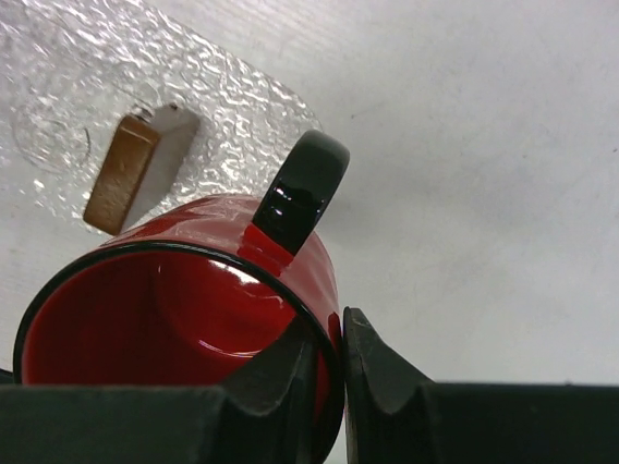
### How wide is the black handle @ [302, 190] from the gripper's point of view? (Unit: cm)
Best guess: 1.4 centimetres.

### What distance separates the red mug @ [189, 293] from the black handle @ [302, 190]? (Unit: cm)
I'd say 10.0 centimetres.

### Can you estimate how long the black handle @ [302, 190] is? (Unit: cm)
Roughly 3.0 centimetres.

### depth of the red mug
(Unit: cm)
That's 18.3 centimetres.

